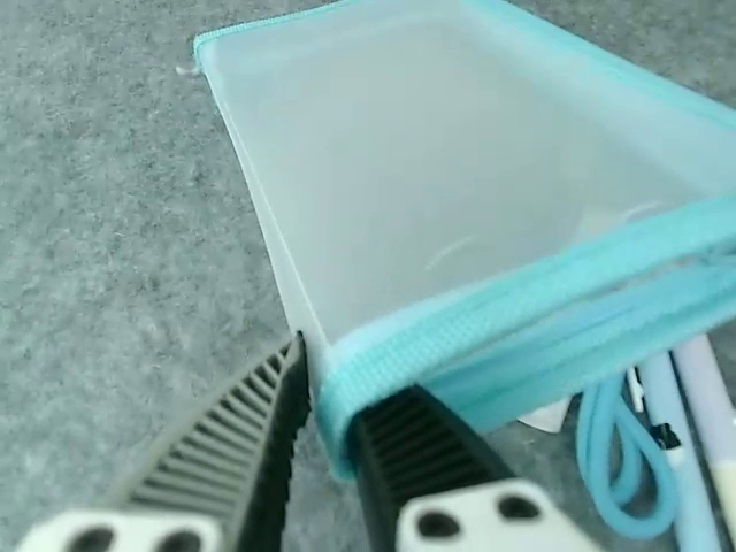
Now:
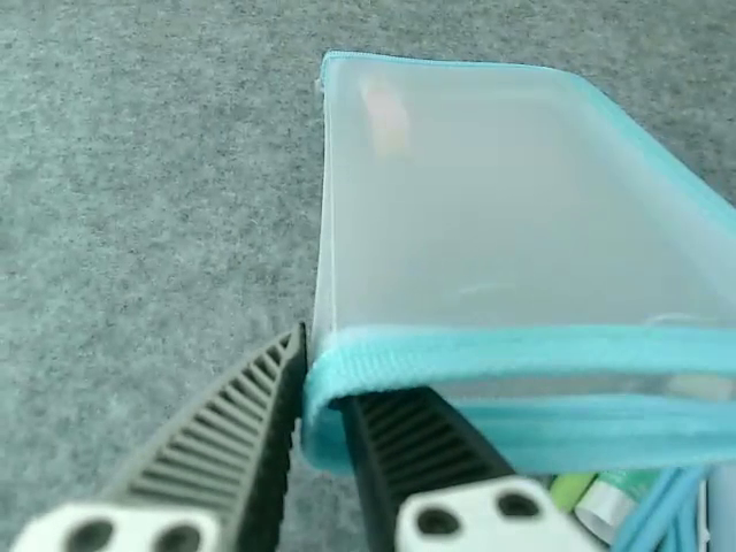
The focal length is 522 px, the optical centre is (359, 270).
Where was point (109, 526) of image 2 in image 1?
on the gripper
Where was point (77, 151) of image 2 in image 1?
out of view
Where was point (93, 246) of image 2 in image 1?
out of view
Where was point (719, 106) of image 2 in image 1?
out of view
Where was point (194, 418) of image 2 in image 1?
on the gripper
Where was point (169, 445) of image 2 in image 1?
on the gripper
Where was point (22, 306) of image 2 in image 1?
out of view
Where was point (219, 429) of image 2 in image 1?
on the gripper
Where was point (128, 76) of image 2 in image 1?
out of view
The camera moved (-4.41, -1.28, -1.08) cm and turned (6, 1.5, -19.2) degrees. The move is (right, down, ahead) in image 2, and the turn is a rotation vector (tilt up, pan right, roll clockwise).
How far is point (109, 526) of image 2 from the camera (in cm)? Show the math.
Same point in image 1: it moves with the camera, so can't triangulate
Estimated depth ≈ 7.2 cm
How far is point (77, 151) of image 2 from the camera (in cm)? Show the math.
Same point in image 1: out of view, so can't triangulate
Estimated depth ≈ 21.4 cm
